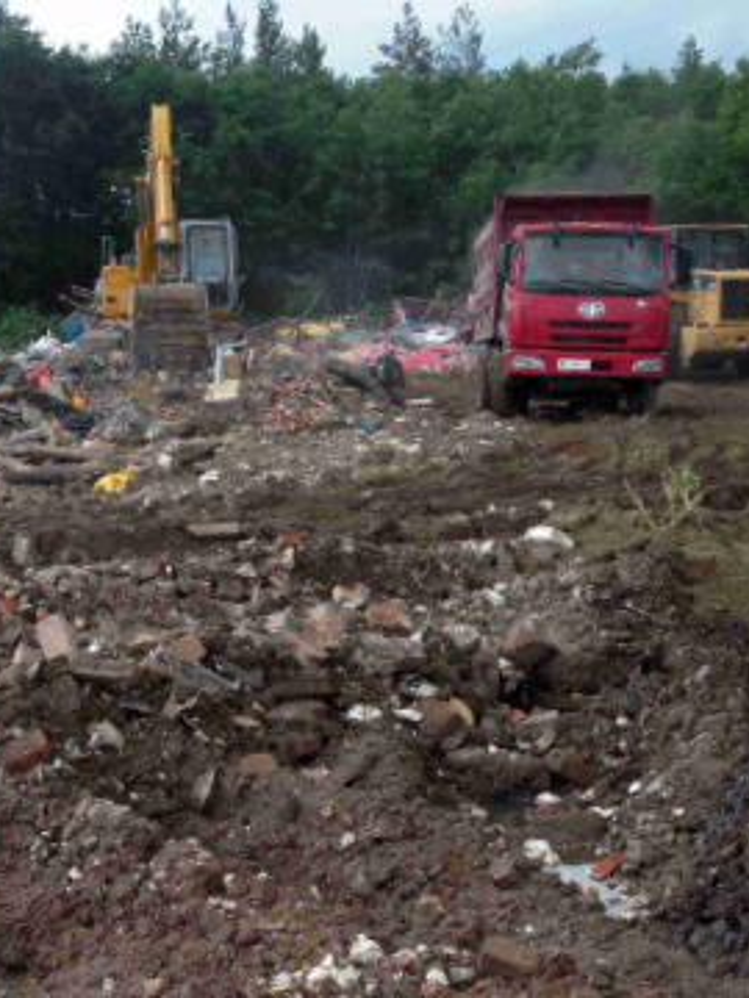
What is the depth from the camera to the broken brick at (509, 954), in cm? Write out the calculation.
Opposite edges: (479, 945), (540, 965)
Actual size across the line of sight ~ 18.6 cm
Apparent size = sqrt((540 - 479)**2 + (965 - 945)**2) = 64 px
Focal length ~ 1300 px
Depth = focal length * actual size / apparent size = 1300 * 18.6 / 64 = 377.8 cm
